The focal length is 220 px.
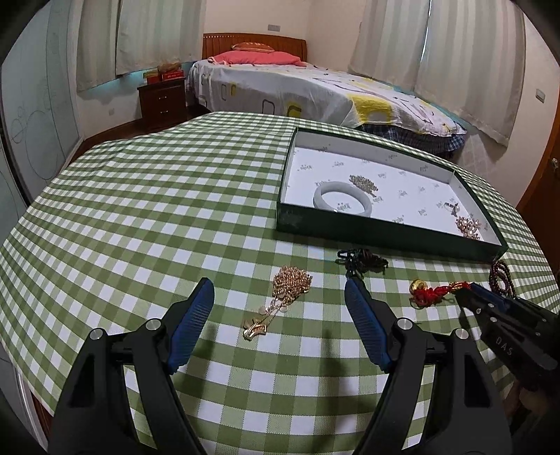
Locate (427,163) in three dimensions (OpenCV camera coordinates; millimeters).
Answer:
(275, -118, 325)

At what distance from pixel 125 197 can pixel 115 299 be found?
148mm

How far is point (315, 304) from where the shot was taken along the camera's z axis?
156mm

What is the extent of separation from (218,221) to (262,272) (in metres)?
0.07

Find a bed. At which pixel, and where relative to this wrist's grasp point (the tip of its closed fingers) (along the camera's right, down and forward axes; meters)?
(315, 91), offset (0.111, -0.465, 0.459)

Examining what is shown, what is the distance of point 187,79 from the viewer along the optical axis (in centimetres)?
173.4

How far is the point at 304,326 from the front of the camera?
142mm

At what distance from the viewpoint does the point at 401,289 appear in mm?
169

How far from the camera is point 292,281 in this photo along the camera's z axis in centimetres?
16.5

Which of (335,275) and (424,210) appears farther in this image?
(424,210)

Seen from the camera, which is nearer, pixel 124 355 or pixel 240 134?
pixel 124 355

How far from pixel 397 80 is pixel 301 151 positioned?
185.2 centimetres

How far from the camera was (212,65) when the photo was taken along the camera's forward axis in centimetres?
139.8

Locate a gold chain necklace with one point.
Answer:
(285, 290)

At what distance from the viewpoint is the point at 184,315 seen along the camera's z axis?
0.08 metres

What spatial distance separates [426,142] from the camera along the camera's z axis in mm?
872

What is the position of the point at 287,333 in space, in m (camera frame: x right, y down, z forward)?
(0.005, 0.074, 0.137)

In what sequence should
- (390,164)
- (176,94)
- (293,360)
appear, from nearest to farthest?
(293,360), (390,164), (176,94)

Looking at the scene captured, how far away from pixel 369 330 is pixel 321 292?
0.09 meters
